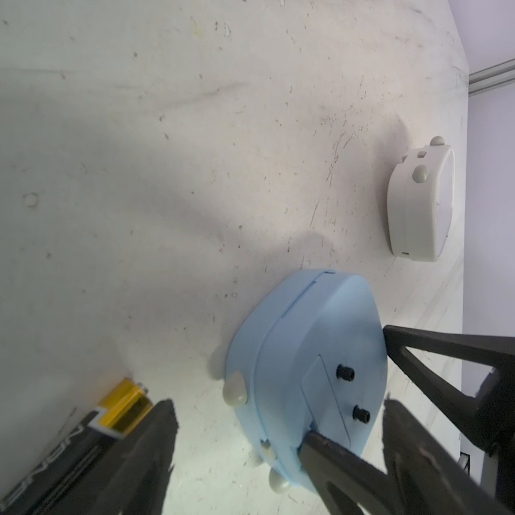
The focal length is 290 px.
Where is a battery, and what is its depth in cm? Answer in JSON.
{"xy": [124, 406], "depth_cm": 9.5}
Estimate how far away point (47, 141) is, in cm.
8.9
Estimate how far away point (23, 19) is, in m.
0.08
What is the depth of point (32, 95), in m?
0.09
